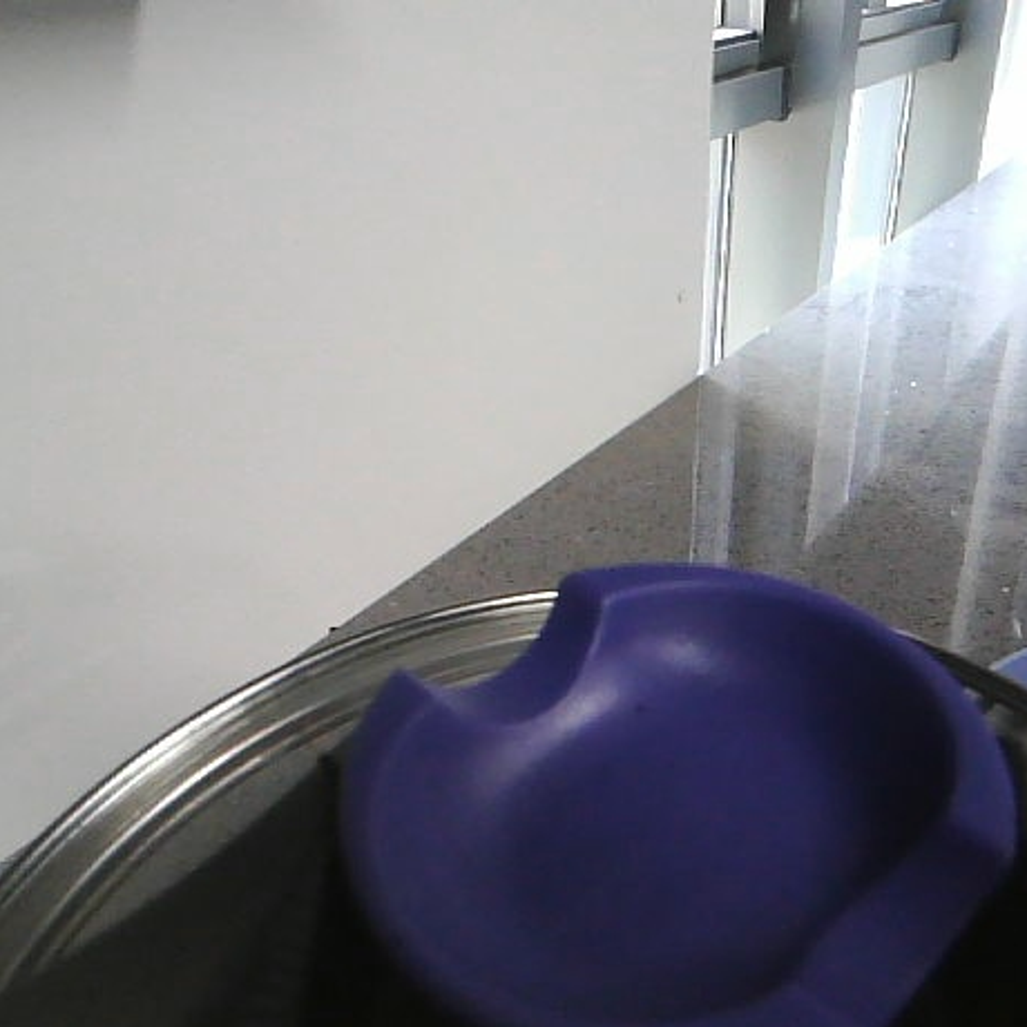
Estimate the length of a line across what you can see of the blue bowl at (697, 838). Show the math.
Actual size ≈ 5.7 cm
Edge pixels: (342, 819), (1014, 819)
Size in pixels = 1014 − 342 = 672 px
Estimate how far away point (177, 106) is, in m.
0.335
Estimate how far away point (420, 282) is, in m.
0.455
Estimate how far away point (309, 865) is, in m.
0.097
